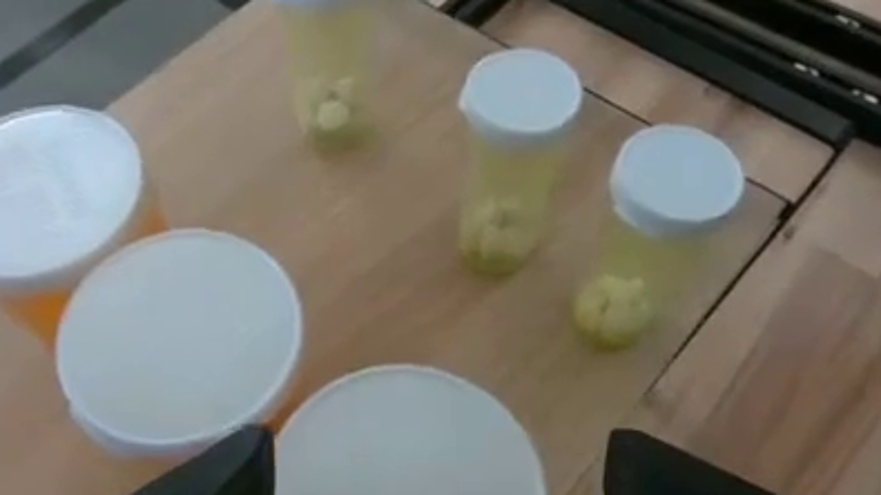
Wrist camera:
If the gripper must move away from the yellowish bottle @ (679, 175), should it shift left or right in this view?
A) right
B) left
B) left
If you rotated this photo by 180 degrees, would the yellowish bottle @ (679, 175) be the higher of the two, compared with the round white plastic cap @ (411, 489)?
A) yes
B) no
B) no
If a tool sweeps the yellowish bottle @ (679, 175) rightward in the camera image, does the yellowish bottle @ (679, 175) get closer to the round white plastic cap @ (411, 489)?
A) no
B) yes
A) no
